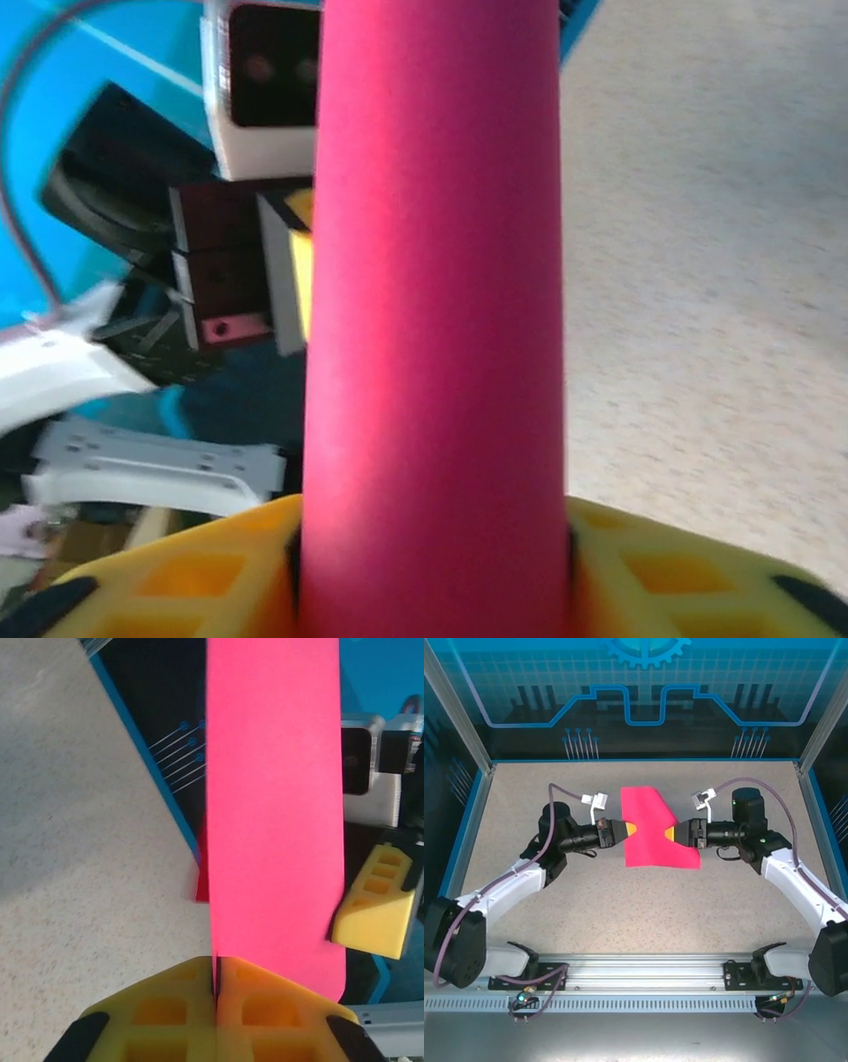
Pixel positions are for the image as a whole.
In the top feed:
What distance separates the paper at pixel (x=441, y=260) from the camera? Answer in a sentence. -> The camera is 6.7 centimeters from the paper at pixel (x=441, y=260).
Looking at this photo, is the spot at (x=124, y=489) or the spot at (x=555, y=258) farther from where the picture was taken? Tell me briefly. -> The spot at (x=124, y=489), I'd say.
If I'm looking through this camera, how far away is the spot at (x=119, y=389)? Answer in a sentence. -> It's about 34.7 centimeters away.
